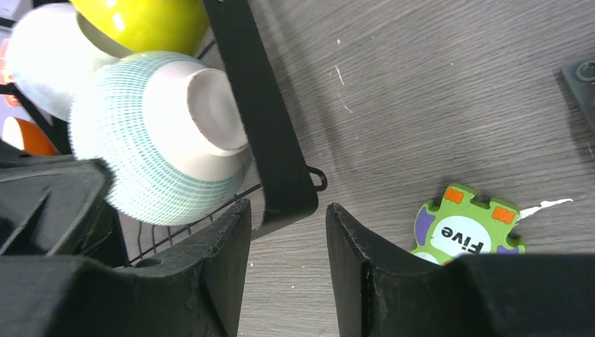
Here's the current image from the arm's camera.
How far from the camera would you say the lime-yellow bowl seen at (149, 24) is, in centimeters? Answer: It's about 20.9 cm away.
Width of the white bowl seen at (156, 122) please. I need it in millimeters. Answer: Close to 73 mm.
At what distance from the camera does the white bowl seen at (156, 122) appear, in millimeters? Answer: Roughly 149 mm.
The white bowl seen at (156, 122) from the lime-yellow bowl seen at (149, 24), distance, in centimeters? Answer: Roughly 10.3 cm.
